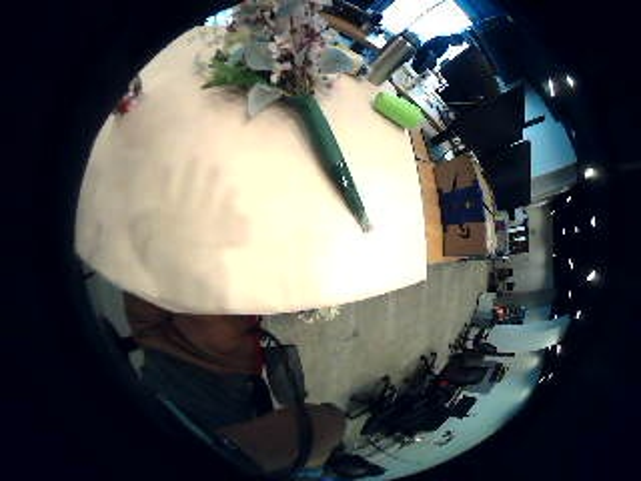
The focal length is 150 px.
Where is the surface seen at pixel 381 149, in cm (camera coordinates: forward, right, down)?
(34.4, 14.1, -17.1)

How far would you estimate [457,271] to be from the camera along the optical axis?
1825 mm

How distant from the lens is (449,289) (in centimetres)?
170.5

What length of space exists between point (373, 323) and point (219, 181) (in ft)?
4.844

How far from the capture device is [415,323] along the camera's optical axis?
54.02 inches

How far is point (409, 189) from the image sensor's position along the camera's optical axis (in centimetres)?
36.7

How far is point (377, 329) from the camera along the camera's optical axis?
1160 millimetres

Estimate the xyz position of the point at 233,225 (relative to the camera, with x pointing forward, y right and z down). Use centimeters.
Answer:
(19.3, -12.3, 0.9)

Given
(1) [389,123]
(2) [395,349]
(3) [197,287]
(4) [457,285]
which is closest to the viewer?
(3) [197,287]

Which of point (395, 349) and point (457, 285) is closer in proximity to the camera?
point (395, 349)

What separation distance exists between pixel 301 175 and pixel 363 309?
123.6 centimetres

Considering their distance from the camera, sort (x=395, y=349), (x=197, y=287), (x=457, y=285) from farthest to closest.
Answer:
1. (x=457, y=285)
2. (x=395, y=349)
3. (x=197, y=287)

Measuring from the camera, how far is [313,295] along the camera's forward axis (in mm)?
232

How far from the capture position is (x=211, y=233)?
0.179 metres

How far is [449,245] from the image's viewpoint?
459 millimetres

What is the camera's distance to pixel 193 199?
0.171 meters

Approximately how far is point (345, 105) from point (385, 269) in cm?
38.9

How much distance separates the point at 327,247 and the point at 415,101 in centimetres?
88.4

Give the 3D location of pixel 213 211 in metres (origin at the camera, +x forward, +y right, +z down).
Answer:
(0.183, -0.150, -0.011)

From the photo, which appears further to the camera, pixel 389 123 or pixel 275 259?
pixel 389 123

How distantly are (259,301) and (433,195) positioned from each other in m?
0.616

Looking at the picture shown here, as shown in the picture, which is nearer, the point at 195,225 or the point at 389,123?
the point at 195,225

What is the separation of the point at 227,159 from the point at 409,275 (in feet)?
1.416
